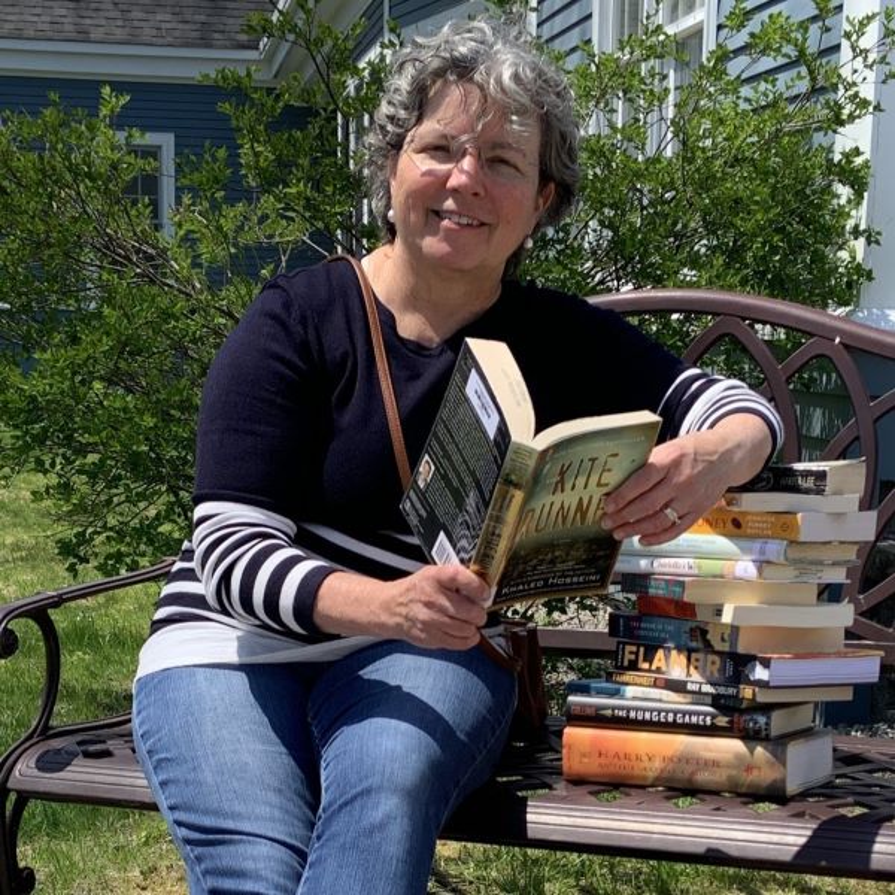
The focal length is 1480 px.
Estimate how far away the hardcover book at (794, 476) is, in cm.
250.4
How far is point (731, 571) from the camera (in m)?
2.514
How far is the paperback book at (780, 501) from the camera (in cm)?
249.2
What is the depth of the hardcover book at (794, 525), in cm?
251.6
